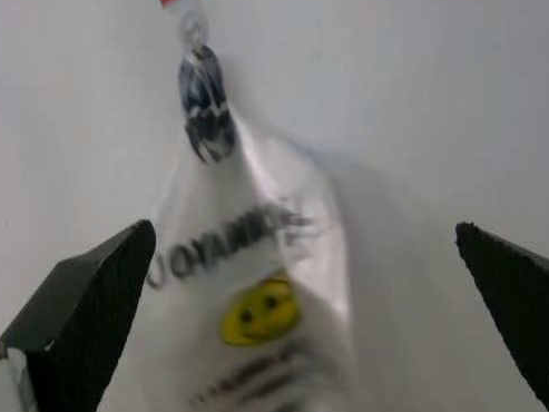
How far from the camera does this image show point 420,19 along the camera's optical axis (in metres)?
0.397

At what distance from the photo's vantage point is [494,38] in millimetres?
385

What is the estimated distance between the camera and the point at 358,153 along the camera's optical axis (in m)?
0.428

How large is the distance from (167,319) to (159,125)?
0.641 feet

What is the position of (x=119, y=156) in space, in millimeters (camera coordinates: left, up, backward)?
(213, 51, -492)

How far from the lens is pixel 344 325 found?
1.124 ft

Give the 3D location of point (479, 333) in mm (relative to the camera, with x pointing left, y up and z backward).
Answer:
(-241, -113, -424)

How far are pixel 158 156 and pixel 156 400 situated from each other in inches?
10.78

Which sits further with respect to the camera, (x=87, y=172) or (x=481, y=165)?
(x=87, y=172)

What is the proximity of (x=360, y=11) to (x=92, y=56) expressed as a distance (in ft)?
1.133

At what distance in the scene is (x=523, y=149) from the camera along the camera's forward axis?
1.287 ft

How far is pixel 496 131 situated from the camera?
0.395 m

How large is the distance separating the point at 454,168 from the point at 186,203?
322mm

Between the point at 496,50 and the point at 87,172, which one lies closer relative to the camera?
the point at 496,50

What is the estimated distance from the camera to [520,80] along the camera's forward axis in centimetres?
38.5

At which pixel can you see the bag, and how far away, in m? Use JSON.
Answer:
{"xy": [247, 325], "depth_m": 0.461}

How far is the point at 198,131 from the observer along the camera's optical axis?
42.6cm
